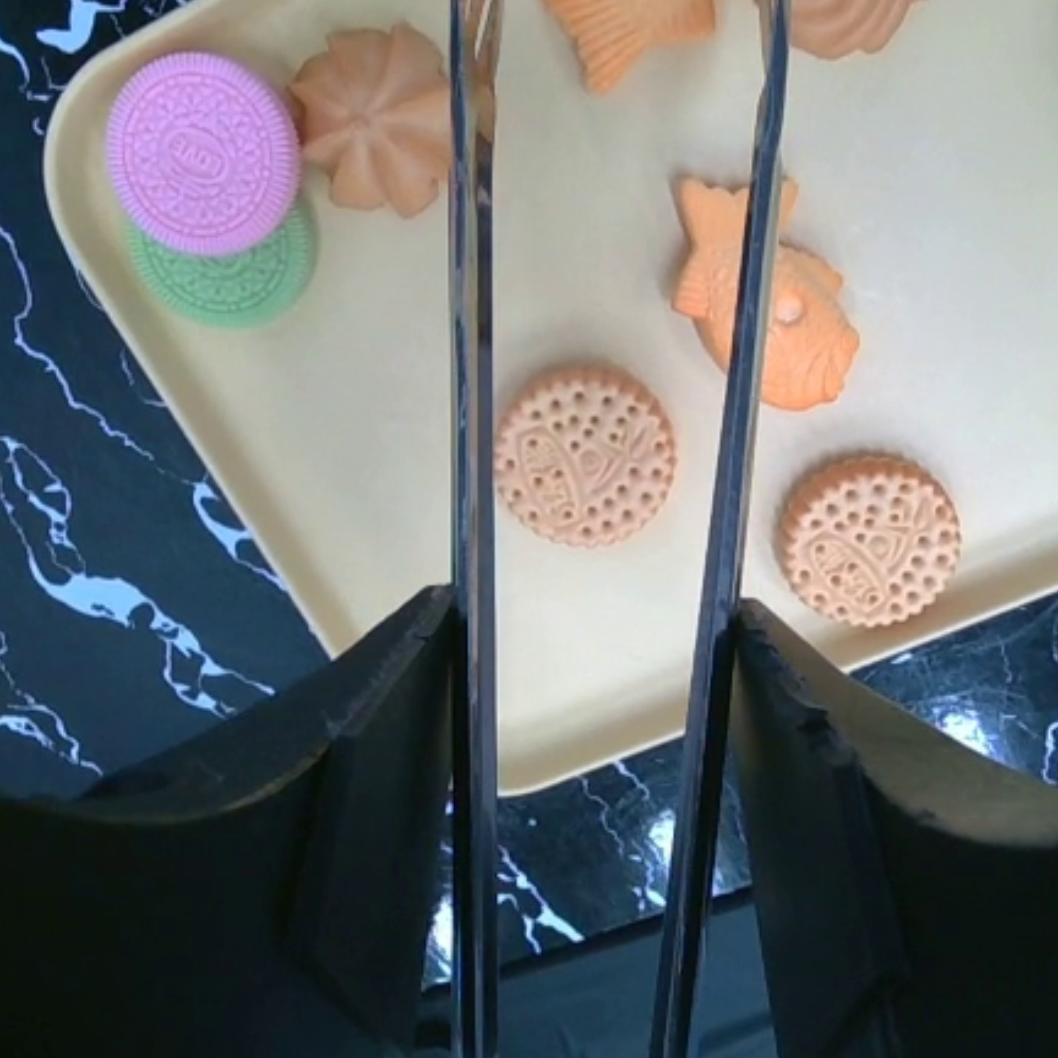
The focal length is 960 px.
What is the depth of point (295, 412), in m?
0.254
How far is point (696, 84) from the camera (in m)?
0.223
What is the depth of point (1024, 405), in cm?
25.2
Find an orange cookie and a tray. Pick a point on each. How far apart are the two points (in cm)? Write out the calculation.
Orange cookie: pixel (586, 442), depth ≈ 24.5 cm
Tray: pixel (1015, 251), depth ≈ 23.7 cm
Difference in the image plane ≈ 11.7 cm
Depth difference = 24.5 − 23.7 = 0.8 cm
Total distance = √(difference in the image plane² + depth difference²) = √(11.7² + 0.8²) = 11.7 cm
